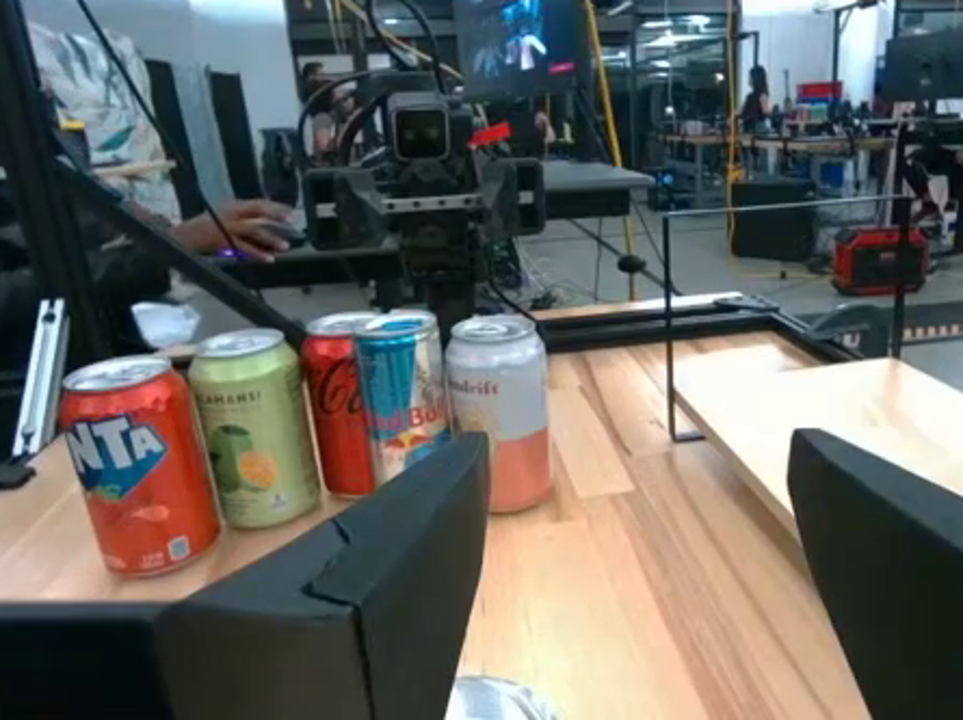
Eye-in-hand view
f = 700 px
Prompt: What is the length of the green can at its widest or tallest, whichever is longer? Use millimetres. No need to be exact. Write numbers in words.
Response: one hundred twenty-nine millimetres

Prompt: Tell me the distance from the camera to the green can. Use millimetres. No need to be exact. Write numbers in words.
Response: four hundred thirty millimetres

